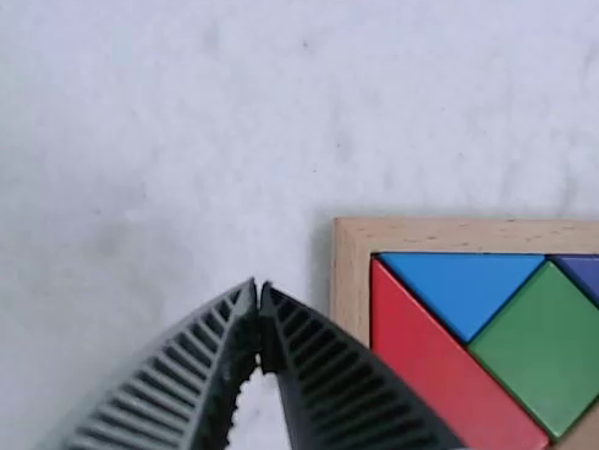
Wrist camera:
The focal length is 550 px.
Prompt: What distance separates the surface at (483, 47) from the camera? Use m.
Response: Approx. 0.169 m.

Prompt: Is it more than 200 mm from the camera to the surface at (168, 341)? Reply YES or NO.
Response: NO.

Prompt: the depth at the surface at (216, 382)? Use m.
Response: Approx. 0.096 m.

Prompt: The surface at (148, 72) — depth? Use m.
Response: Approx. 0.160 m.

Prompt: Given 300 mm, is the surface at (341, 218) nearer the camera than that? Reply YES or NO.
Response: YES.

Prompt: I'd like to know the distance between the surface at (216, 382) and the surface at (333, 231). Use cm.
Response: Approx. 6.7 cm.

